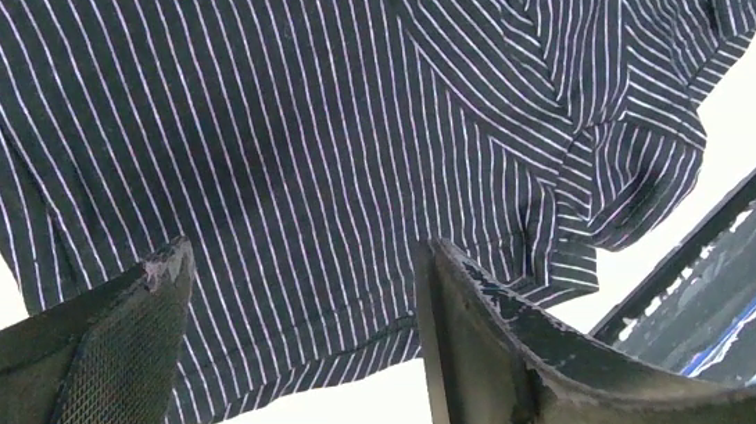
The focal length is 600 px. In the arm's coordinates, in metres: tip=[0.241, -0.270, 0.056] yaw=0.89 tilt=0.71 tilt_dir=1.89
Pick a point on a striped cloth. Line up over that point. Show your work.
Striped cloth: at (307, 38)
Where the gripper would land: (260, 197)
Error right in the picture ≈ 0.015 m
Error up in the picture ≈ 0.050 m
Picture right, in the arm's axes = (cos(yaw), sin(yaw)) = (cos(0.89), sin(0.89)) = (0.629, 0.777)
Picture up, in the arm's axes = (-sin(yaw), cos(yaw)) = (-0.777, 0.629)
Move = error right × picture right + error up × picture up = 0.015 × (0.629, 0.777) + 0.050 × (-0.777, 0.629) = (-0.029, 0.043) m
Target = tip + move = (0.241, -0.270) + (-0.029, 0.043) = (0.212, -0.227) m
Length of the move = √((-0.029)² + 0.043²) = 0.052 m
Already lined up (within 0.02 m)? 0.052 ≥ 0.02, so no
